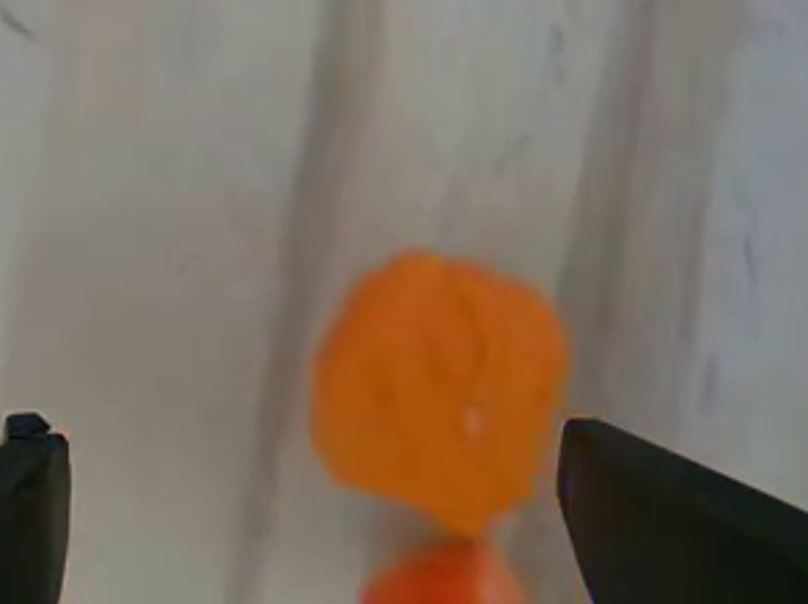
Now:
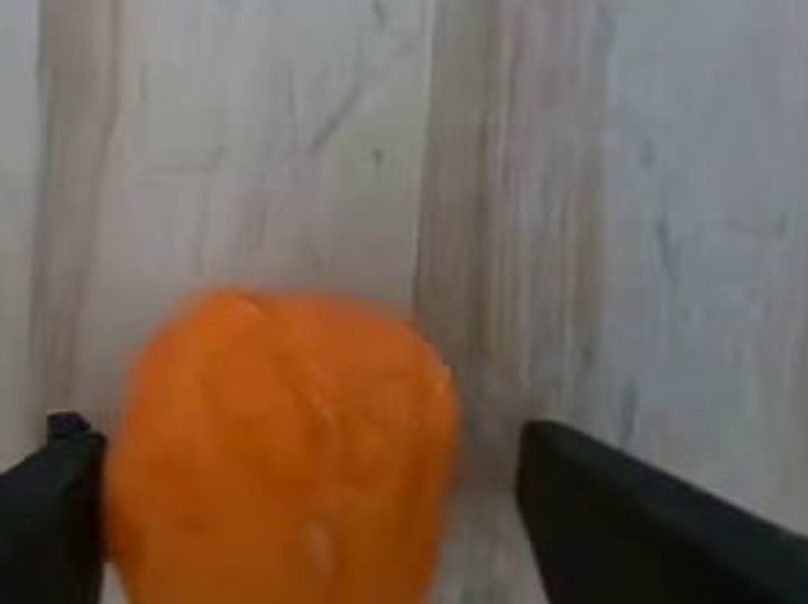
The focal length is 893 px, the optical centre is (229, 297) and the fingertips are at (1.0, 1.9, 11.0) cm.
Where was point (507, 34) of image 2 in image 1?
[648, 99]
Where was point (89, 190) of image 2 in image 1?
[335, 184]
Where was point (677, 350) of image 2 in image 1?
[752, 332]
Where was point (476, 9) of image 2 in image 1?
[629, 78]
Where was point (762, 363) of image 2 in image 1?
out of view
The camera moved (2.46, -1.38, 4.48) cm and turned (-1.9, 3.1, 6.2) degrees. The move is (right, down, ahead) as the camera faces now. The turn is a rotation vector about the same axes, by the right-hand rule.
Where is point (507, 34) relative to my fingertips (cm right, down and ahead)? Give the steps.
Match in image 1: (648, 99)
Lens distortion: small
With the camera's turn undone = (648, 99) rotated by (1.9, -3.1, -6.2) degrees = (569, 32)
Shift in x = 569 - 507 = 62 px
Pixels from centre = 569 - 229 = 340 px
Depth = (focal length * move right - pixels from centre * move ahead) / shift = (893 * 2.46 - 340 * 4.48) / 62 = (2196.78 - 1523.2) / 62 = 673.58 / 62 = 10.9 cm
Right of the camera = (x - centre x) * depth / focal length = (507 - 229) * 10.9 / 893 = 3.4 cm
Down from the camera = (y - centre y) * depth / focal length = (34 - 297) * 10.9 / 893 = -3.2 cm
From the fingertips = (right, down, depth) - fingertips = (3.4, -3.2, 10.9) - (1.0, 1.9, 11.0) = (2.4, -5.1, -0.1) cm
Between the fingers? no
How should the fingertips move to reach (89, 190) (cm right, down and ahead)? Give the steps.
Match in image 1: (335, 184)
Lens distortion: small
With the camera's turn undone = (335, 184) rotated by (1.9, -3.1, -6.2) degrees = (272, 146)
Shift in x = 272 - 89 = 183 px
Pixels from centre = 272 - 229 = 43 px
Depth = (focal length * move right - pixels from centre * move ahead) / shift = (893 * 2.46 - 43 * 4.48) / 183 = (2196.78 - 192.64) / 183 = 2004.14 / 183 = 11.0 cm
Right of the camera = (x - centre x) * depth / focal length = (89 - 229) * 11.0 / 893 = -1.7 cm
Down from the camera = (y - centre y) * depth / focal length = (190 - 297) * 11.0 / 893 = -1.3 cm
From the fingertips = (right, down, depth) - fingertips = (-1.7, -1.3, 11.0) - (1.0, 1.9, 11.0) = (-2.7, -3.2, 0.0) cm
Between the fingers? no
